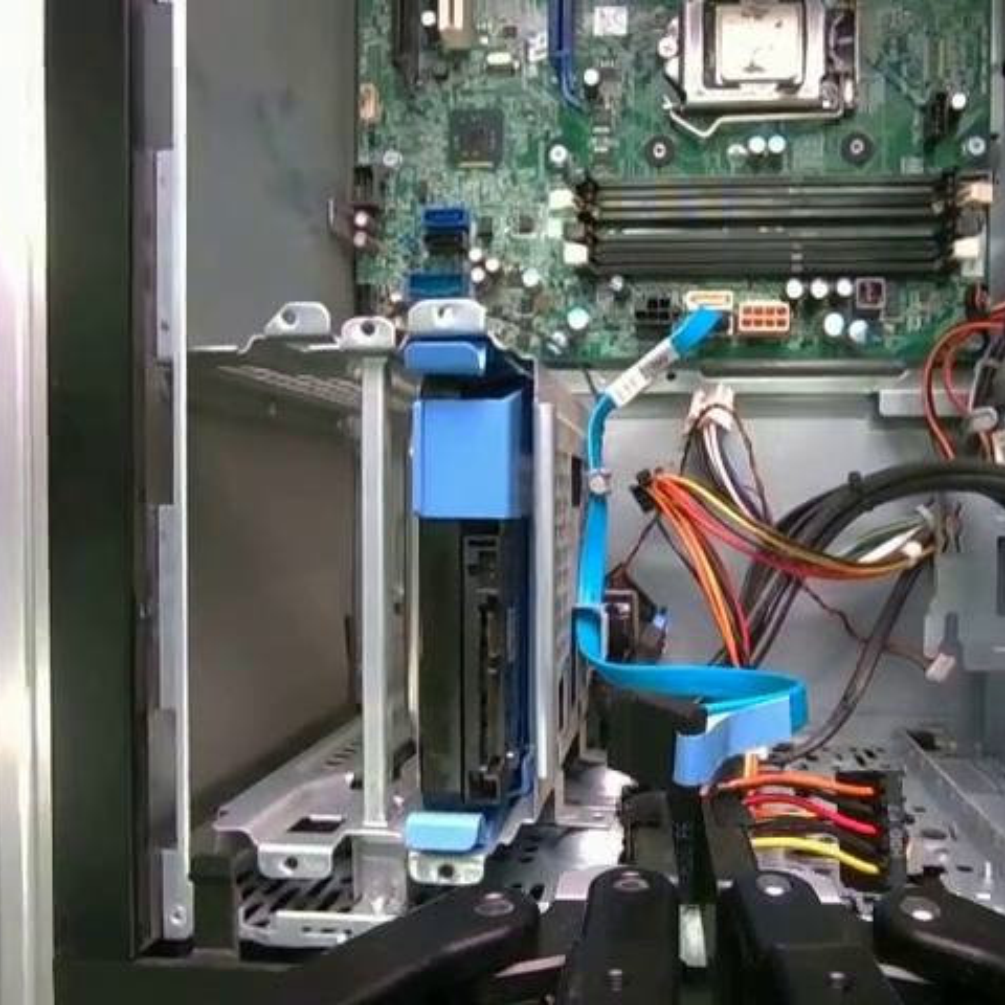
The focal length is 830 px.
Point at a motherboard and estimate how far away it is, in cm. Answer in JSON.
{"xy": [601, 168], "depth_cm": 32.5}
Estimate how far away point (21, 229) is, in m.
0.361
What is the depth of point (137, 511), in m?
0.176
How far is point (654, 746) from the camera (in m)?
0.131
